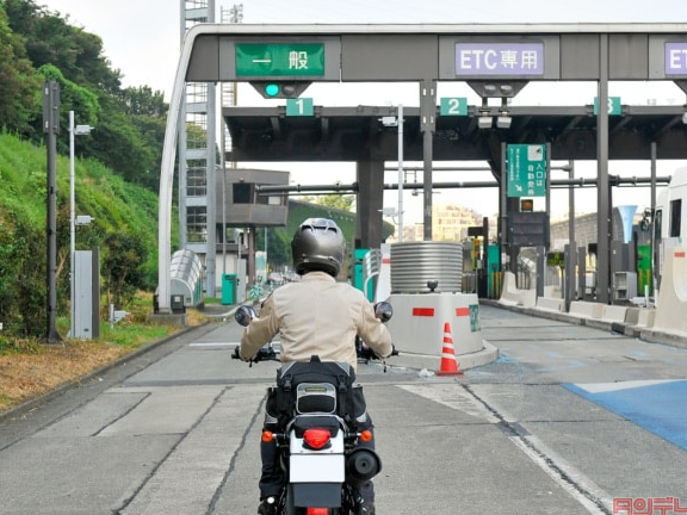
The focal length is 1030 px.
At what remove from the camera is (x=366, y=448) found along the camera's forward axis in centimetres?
463

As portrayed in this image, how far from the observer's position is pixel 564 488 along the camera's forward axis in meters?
7.37

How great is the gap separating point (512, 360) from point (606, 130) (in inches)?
456

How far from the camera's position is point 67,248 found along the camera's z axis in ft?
76.7

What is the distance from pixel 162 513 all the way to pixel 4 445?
12.3 ft

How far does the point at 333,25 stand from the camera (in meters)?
23.5

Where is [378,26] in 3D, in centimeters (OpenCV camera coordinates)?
(81, -530, 2369)

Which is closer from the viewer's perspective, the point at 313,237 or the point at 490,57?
the point at 313,237

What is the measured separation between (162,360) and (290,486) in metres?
15.5

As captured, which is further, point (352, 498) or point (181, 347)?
point (181, 347)

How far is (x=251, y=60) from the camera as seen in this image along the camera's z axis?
23.7m

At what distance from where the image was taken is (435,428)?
10287 mm

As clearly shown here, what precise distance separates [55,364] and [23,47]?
48.5 m

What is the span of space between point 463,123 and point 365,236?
8.98m

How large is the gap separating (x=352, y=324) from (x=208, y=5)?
137 feet

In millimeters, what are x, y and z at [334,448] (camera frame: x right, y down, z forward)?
(-39, 839, 4527)

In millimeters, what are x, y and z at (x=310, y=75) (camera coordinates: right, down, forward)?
(-753, -4180, 23728)

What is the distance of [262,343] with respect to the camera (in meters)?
5.37

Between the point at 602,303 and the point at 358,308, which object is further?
the point at 602,303

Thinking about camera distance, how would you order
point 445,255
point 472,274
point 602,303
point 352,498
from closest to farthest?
point 352,498 < point 445,255 < point 602,303 < point 472,274

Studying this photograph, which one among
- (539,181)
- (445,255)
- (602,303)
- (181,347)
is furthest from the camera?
(539,181)

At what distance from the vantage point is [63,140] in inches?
2666

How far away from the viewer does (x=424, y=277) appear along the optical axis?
60.4 feet
